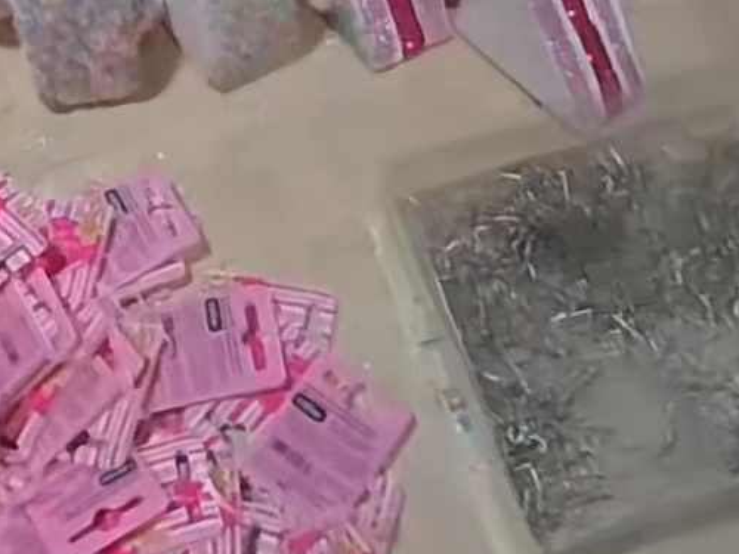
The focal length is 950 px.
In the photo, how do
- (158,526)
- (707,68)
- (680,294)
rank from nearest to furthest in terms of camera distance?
(158,526), (680,294), (707,68)

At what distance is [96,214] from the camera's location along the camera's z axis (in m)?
0.415

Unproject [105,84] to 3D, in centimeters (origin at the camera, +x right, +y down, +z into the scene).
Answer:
(-12.7, -9.2, 44.1)

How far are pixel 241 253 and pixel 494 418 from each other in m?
0.138

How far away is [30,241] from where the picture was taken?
1.292 feet

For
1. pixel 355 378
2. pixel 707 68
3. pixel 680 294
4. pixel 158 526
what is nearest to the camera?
pixel 158 526

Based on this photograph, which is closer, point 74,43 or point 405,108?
point 74,43

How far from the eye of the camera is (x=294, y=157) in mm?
458

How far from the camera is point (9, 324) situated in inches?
15.03

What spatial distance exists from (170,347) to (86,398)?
41mm

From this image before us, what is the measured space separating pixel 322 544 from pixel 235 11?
0.237 m

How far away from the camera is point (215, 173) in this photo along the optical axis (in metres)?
0.460

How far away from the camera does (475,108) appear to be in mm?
483

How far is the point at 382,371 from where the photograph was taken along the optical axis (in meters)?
0.432

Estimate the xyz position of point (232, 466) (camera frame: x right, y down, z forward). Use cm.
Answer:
(-5.6, 7.6, 39.3)

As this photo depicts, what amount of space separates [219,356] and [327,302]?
0.189ft

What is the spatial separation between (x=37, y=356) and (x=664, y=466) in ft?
0.867

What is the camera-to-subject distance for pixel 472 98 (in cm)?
48.6

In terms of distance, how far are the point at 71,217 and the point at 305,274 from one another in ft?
0.365

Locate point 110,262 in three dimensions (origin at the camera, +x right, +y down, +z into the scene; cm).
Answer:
(-11.5, -0.7, 41.3)

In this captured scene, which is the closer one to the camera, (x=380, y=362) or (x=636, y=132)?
(x=380, y=362)

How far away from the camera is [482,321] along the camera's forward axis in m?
0.434

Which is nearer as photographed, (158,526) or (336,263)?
(158,526)
